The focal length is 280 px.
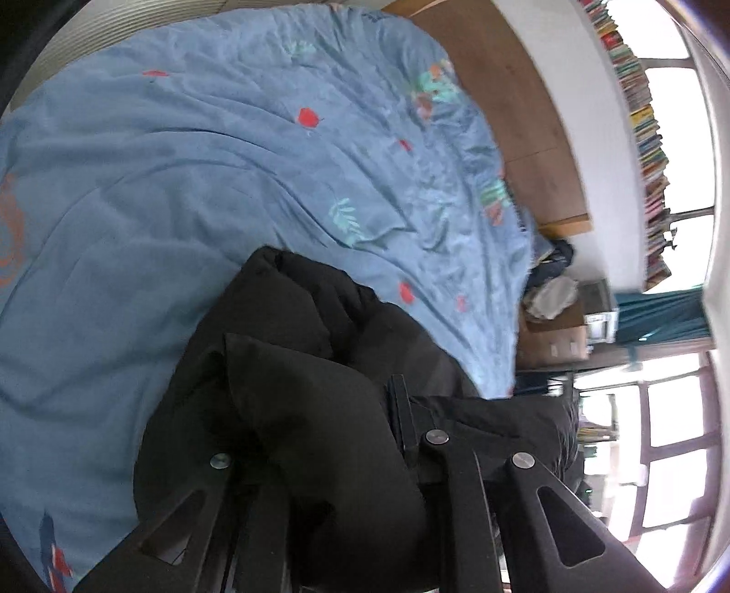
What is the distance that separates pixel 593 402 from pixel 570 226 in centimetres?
140.4

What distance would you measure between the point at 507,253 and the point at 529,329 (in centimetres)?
80.8

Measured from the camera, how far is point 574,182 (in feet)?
3.531

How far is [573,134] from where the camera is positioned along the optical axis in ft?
2.926

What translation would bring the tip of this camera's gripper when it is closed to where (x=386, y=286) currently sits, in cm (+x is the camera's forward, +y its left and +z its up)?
(30.0, -2.8, 7.0)

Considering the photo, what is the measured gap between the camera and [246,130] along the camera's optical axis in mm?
273

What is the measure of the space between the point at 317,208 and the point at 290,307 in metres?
0.173

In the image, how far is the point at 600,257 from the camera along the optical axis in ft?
4.407

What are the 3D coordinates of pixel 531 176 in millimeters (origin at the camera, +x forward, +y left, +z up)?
(1165, -853, 696)

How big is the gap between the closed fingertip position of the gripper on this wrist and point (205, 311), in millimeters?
188

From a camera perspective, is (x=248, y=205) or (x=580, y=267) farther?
(x=580, y=267)

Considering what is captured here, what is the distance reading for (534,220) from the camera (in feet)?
4.384

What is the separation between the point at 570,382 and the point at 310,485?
2.038 m

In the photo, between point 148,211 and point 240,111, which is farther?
point 240,111

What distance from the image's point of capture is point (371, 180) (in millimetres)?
449

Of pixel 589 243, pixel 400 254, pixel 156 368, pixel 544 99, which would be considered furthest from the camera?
pixel 589 243

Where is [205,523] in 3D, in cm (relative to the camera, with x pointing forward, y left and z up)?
(4.4, 3.9, -5.2)

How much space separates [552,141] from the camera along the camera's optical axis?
97.0 cm

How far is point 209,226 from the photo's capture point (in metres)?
0.242

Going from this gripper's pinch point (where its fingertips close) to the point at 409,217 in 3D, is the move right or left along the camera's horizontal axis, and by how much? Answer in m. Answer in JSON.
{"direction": "right", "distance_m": 0.082}

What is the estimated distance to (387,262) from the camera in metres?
0.445

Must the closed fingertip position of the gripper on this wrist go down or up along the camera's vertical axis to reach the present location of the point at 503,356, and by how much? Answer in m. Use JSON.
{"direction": "down", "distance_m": 0.130}

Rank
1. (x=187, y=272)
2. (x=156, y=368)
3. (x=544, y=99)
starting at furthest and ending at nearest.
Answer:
(x=544, y=99), (x=187, y=272), (x=156, y=368)

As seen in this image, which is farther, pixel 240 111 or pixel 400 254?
pixel 400 254

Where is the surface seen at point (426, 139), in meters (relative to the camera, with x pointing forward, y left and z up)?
(0.699, -0.171, 0.499)

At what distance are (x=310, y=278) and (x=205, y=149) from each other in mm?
197

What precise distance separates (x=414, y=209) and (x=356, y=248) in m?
0.234
